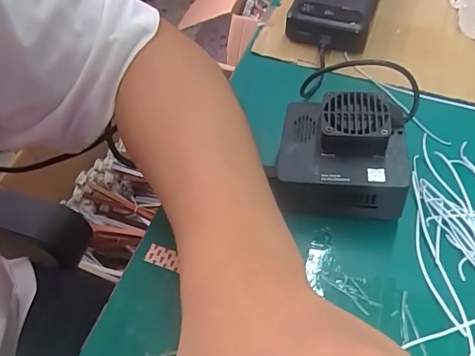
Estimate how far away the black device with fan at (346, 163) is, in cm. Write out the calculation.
Edge pixels: (265, 167), (409, 167)
Real size ~ 9.0 cm
Apparent size = 409 - 265 = 144 px
Focal length ~ 430 px
Depth = focal length * real size / apparent size = 430 * 9.0 / 144 = 26.9 cm
